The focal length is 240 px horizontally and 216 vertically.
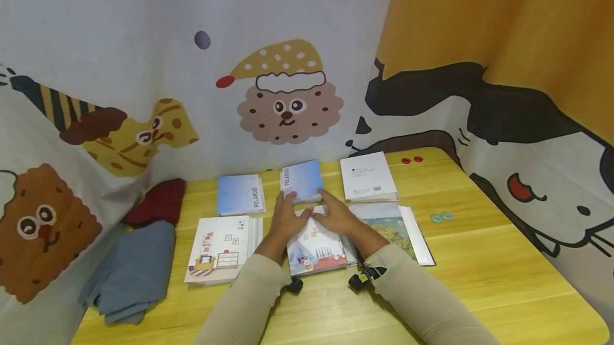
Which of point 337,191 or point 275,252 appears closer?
point 275,252

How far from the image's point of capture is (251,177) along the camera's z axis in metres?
0.739

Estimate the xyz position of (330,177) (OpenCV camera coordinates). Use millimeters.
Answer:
(73, 18, 742)

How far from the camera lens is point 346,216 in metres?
0.539

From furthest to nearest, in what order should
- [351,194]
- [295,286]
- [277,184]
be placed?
[277,184], [351,194], [295,286]

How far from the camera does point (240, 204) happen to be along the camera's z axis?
2.122 ft

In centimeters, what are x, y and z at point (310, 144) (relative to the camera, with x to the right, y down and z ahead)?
(1.0, -9.6, 71.8)

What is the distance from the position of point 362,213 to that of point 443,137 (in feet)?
1.378

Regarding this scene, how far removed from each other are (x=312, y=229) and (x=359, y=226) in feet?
0.399

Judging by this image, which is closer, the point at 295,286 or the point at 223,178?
the point at 295,286

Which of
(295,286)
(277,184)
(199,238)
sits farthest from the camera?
(277,184)

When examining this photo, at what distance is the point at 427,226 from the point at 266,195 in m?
0.452

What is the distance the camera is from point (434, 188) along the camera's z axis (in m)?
0.688

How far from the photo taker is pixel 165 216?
63.4cm

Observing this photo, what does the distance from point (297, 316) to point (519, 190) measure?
605 mm

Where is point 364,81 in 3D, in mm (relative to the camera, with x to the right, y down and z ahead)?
(138, -244, 571)

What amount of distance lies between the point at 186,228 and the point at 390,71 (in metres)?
0.684

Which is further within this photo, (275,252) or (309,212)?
(309,212)

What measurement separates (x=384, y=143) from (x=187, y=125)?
1.953 feet

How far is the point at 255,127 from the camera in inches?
24.55

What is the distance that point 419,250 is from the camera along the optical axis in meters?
0.547

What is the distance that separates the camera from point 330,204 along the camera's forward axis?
0.568m

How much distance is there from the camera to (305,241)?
1.839 feet
